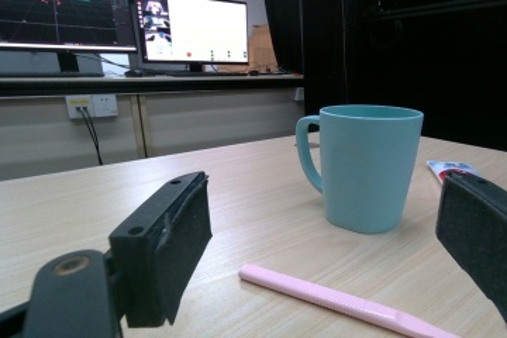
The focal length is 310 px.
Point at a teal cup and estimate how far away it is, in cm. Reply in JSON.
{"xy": [371, 134], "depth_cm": 22.9}
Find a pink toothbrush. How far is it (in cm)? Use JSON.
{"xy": [348, 304], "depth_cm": 17.7}
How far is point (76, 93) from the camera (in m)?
0.971
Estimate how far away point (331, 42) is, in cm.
145.7
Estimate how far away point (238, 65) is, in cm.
180.3
